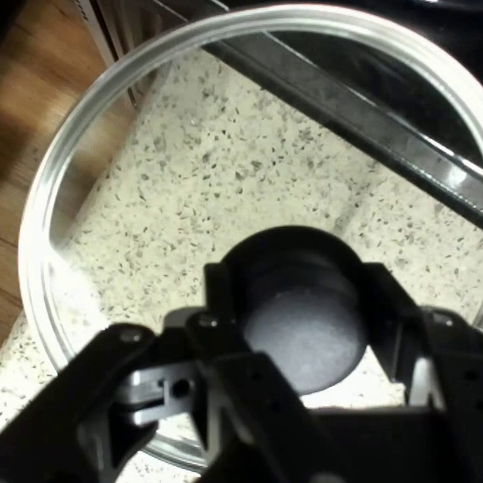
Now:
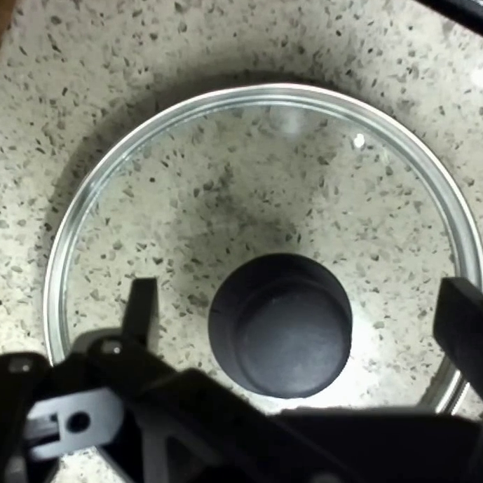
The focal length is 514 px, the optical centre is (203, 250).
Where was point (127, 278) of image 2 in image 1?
hidden
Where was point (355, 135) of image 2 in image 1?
hidden
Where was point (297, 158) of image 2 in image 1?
hidden
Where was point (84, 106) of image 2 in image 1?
[160, 242]
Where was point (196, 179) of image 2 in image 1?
hidden
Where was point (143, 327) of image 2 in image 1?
on the gripper
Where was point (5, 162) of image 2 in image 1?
[95, 278]
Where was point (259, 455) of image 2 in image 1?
on the gripper
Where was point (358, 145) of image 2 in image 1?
hidden
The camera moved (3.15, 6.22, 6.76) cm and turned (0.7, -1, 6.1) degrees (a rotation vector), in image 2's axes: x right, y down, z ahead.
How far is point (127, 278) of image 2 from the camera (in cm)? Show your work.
In image 1: hidden, so can't triangulate
Depth by eye ~ 22.6 cm
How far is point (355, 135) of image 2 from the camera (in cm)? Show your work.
In image 1: hidden, so can't triangulate
Depth by eye ~ 22.5 cm
